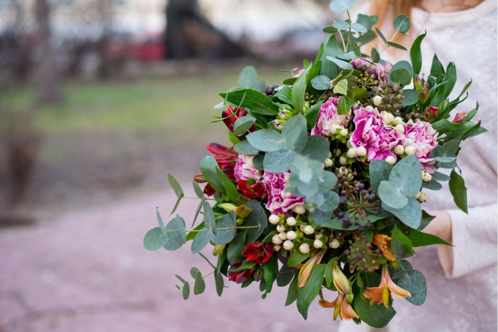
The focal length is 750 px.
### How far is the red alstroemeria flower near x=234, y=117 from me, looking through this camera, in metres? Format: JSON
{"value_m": 0.828}

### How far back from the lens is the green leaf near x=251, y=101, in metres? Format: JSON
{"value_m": 0.817}

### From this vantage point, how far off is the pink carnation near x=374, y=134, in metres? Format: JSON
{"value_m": 0.769}

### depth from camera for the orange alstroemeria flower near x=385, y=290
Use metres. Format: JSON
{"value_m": 0.764}

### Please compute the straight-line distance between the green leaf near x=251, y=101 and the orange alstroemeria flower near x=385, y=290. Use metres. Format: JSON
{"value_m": 0.244}

